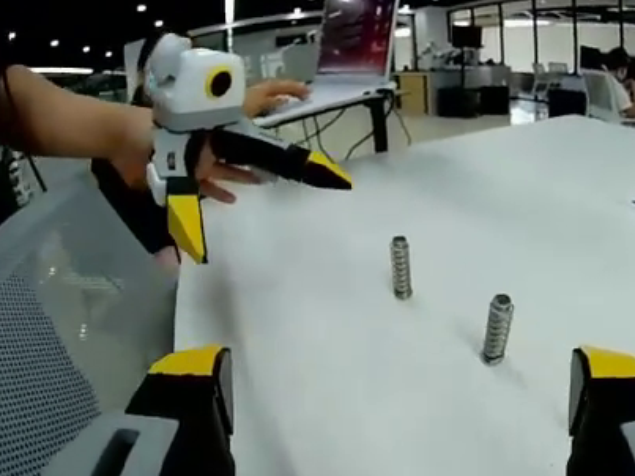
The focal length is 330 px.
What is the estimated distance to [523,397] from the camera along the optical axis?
170 mm

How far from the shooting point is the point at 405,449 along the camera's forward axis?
0.545 feet

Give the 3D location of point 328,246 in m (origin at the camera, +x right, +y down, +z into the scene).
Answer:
(0.013, 0.010, 0.400)

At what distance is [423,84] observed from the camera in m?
4.559

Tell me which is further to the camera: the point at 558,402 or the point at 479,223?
the point at 479,223

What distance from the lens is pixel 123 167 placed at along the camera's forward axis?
0.292 m

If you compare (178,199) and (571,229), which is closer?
(178,199)

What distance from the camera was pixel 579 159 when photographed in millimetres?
504

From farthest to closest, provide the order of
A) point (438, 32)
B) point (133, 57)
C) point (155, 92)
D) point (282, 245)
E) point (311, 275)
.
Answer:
1. point (438, 32)
2. point (133, 57)
3. point (282, 245)
4. point (311, 275)
5. point (155, 92)

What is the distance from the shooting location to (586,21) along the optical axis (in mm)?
3213

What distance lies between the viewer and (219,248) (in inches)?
17.58

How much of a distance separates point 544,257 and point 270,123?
1.383 feet

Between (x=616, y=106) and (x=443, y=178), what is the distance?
242.5cm

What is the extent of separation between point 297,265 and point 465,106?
16.249ft

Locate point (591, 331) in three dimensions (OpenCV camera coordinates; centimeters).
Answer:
(20.9, 8.2, 19.0)

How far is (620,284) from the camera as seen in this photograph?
21.6cm

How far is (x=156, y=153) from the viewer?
23.0cm

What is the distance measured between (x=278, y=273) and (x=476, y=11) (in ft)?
21.488

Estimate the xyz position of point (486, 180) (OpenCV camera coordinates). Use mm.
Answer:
(274, -93, 491)

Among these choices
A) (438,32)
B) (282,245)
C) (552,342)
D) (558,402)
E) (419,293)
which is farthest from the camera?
(438,32)

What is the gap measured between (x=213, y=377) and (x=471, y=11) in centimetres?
660.8

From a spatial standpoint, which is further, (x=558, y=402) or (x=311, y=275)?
(x=311, y=275)

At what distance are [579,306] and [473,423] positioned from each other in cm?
14.7
